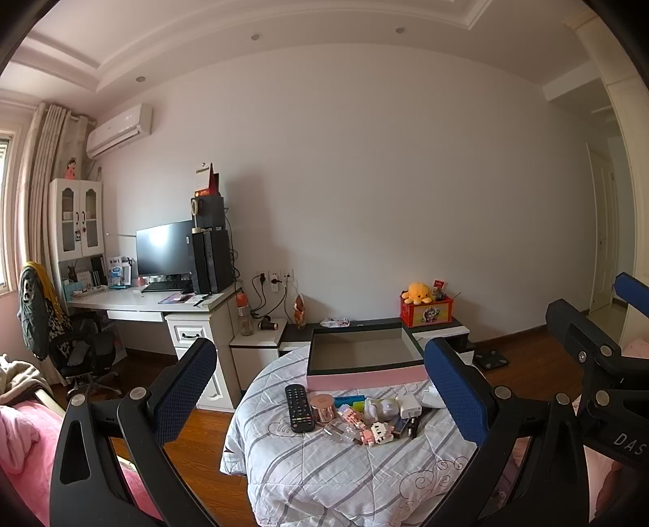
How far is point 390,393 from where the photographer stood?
1.564 ft

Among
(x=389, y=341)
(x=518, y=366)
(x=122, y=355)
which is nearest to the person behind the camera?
(x=389, y=341)

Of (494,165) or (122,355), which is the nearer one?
(494,165)

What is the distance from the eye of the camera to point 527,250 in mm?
1568

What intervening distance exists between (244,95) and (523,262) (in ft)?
8.55

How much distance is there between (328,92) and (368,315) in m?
1.62

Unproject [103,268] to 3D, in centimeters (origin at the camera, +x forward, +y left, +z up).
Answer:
(168.0, 199.3, -2.2)

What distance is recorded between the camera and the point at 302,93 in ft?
4.87

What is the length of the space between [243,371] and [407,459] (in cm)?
128.6

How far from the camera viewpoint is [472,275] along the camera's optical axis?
1618 mm

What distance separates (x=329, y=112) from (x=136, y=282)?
199.3cm

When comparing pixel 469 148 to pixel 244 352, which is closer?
pixel 244 352

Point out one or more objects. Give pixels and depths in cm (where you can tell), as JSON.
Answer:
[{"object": "white desk", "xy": [154, 302], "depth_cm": 122.9}, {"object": "striped quilt", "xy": [325, 466], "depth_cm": 29.5}, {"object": "black remote", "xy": [299, 408], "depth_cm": 43.8}, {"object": "yellow plush", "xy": [417, 293], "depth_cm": 146.3}, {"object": "chair", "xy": [77, 349]}, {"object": "rose-gold tin", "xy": [323, 408], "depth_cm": 39.6}]

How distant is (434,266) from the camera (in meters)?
1.62

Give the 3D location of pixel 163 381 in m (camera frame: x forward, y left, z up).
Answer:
(0.071, 0.056, -0.042)

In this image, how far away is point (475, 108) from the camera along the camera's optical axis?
1.43 metres

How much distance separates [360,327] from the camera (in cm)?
72.5

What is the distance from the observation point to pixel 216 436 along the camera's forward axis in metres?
1.07
